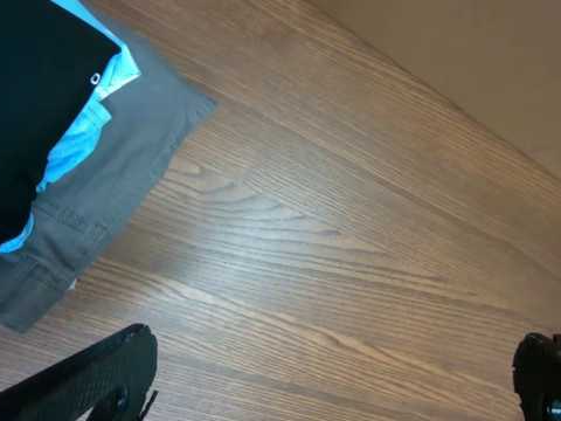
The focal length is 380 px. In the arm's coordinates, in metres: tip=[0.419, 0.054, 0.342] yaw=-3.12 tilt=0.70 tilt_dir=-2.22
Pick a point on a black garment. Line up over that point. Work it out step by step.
Black garment: pixel (36, 53)
Where the gripper would land: (185, 262)
Gap right in the image ≈ -0.115 m
Gap up in the image ≈ 0.156 m
Image right, in the arm's axes = (cos(yaw), sin(yaw)) = (cos(-3.12), sin(-3.12)) = (-1.000, -0.022)
Image up, in the arm's axes = (-sin(yaw), cos(yaw)) = (0.022, -1.000)
Move = gap right × image right + gap up × image up = -0.115 × (-1.000, -0.022) + 0.156 × (0.022, -1.000) = (0.118, -0.153) m
Target = tip + move = (0.419, 0.054) + (0.118, -0.153) = (0.537, -0.099) m
Distance to move = √(0.118² + (-0.153)²) = 0.193 m
Lined up before the move (within 0.02 m)? 0.193 ≥ 0.02, so no
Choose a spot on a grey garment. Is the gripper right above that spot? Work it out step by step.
Grey garment: pixel (158, 107)
Where the gripper would land: (185, 262)
Gap right in the image ≈ -0.034 m
Gap up in the image ≈ 0.144 m
Image right, in the arm's axes = (cos(yaw), sin(yaw)) = (cos(-3.12), sin(-3.12)) = (-1.000, -0.022)
Image up, in the arm's axes = (-sin(yaw), cos(yaw)) = (0.022, -1.000)
Move = gap right × image right + gap up × image up = -0.034 × (-1.000, -0.022) + 0.144 × (0.022, -1.000) = (0.037, -0.143) m
Target = tip + move = (0.419, 0.054) + (0.037, -0.143) = (0.456, -0.089) m
Distance to move = √(0.037² + (-0.143)²) = 0.148 m
Lined up (within 0.02 m)? 0.148 ≥ 0.02, so no
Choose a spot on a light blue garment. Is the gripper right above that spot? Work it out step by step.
Light blue garment: pixel (73, 150)
Where the gripper would land: (185, 262)
Gap right in the image ≈ -0.096 m
Gap up in the image ≈ 0.097 m
Image right, in the arm's axes = (cos(yaw), sin(yaw)) = (cos(-3.12), sin(-3.12)) = (-1.000, -0.022)
Image up, in the arm's axes = (-sin(yaw), cos(yaw)) = (0.022, -1.000)
Move = gap right × image right + gap up × image up = -0.096 × (-1.000, -0.022) + 0.097 × (0.022, -1.000) = (0.098, -0.095) m
Target = tip + move = (0.419, 0.054) + (0.098, -0.095) = (0.517, -0.041) m
Distance to move = √(0.098² + (-0.095)²) = 0.136 m
Lined up (within 0.02 m)? 0.136 ≥ 0.02, so no
